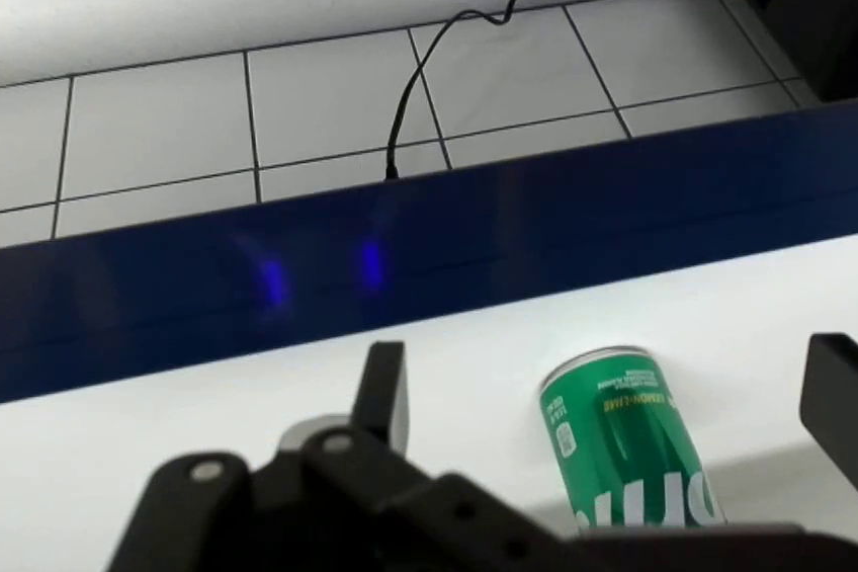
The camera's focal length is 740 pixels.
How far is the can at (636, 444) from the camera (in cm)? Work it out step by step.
True size: about 5.4 cm
Edge pixels: (562, 474), (684, 426)
Size in the image = sqrt((684 - 562)^2 + (474 - 426)^2) = 131 px
Depth = focal length * true size / size in the image = 740 * 5.4 / 131 = 30.5 cm
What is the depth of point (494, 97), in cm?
85.6
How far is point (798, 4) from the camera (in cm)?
68.1
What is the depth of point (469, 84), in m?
0.87
